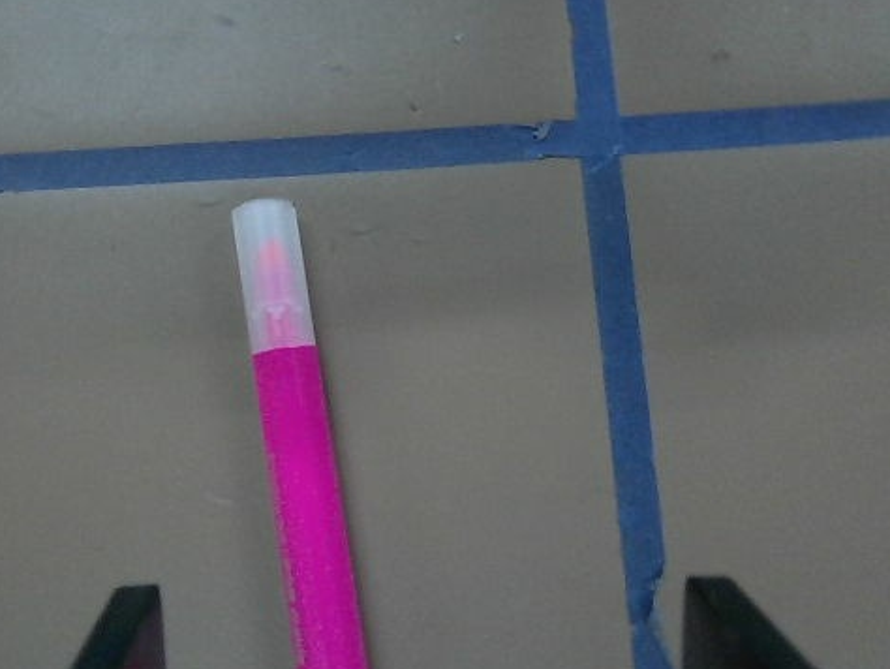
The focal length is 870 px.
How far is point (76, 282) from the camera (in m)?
0.22
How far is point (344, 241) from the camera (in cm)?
21.6
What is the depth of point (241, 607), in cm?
20.3
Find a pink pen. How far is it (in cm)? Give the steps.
Pixel: (308, 513)
Opposite edges: (271, 476), (334, 467)
Size in the image = √((334 - 271)² + (476 - 467)²) = 64 px
Physical size ≈ 1.5 cm
Depth = focal length · physical size / size in the image = 870 · 1.5 / 64 = 20.4 cm
